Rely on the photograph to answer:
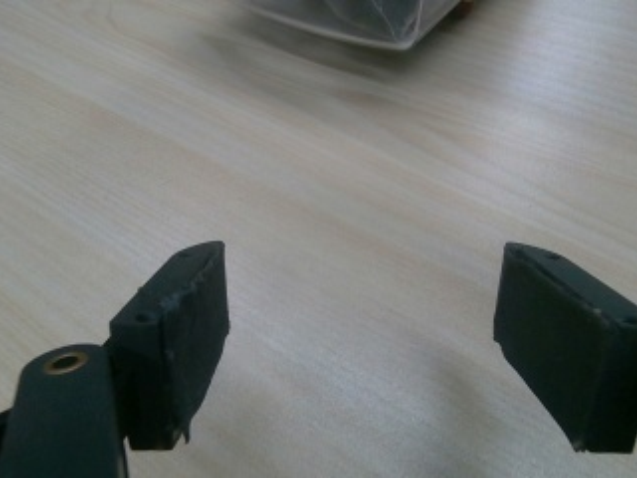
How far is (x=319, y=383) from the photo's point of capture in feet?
0.393

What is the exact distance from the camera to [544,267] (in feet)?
0.270

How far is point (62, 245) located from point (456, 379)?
0.443 feet

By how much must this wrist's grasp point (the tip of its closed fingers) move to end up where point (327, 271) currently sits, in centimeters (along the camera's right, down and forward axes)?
(-0.7, 0.4, 2.8)

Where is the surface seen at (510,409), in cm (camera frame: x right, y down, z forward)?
(5.1, 4.5, 11.4)

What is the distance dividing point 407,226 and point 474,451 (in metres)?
0.072

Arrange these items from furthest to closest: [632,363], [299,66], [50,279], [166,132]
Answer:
1. [299,66]
2. [166,132]
3. [50,279]
4. [632,363]

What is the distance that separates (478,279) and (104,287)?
0.120 m

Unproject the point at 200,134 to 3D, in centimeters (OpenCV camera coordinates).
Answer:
(-4.9, -4.4, 18.1)

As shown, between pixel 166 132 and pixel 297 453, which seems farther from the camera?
pixel 166 132

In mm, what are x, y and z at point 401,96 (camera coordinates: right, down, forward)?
(37, -63, 192)

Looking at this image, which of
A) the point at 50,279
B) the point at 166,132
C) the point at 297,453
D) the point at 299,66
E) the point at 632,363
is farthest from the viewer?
the point at 299,66

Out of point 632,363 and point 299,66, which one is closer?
point 632,363

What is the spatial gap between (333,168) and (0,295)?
0.394 ft

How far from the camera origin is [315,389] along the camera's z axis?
0.390 feet

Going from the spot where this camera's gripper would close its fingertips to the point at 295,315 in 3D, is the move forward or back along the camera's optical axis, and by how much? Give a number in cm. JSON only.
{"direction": "forward", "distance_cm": 1.9}

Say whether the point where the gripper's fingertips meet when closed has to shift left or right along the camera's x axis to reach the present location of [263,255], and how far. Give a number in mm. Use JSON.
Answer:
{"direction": "left", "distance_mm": 28}

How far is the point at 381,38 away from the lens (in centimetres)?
17.2

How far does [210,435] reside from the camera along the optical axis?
0.369 ft

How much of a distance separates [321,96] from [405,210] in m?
0.072

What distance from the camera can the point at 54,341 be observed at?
0.422 feet

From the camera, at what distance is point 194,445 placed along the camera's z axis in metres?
0.111

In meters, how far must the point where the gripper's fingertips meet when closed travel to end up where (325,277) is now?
0.029

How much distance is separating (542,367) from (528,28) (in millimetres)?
208

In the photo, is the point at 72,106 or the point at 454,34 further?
the point at 454,34

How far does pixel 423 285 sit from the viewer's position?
0.136m

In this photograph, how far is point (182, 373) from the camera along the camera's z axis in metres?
0.071
